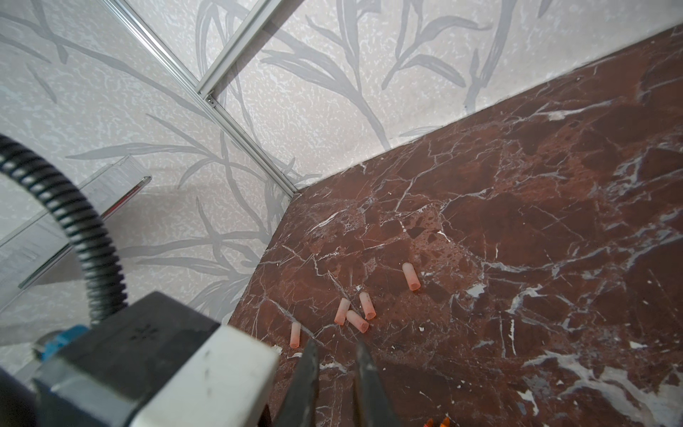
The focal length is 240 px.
Distance of the point at (608,47) from camera < 93 cm? Reply YES or NO.
YES
Checking: how far is the point at (535,84) from my camera right now? Round it.
44 cm
How do the point at (275,30) and the point at (474,279) compare, which is closer to the camera?
the point at (474,279)
Not the pixel distance, the real one: how far is the point at (301,252) from the point at (535,84)? Round it.
56 cm
What's the spatial distance between the point at (608,47) and the point at (259,201)? Round it.
83 cm
How distant is the point at (474,279) from the point at (275,30)? Round it.
60 cm
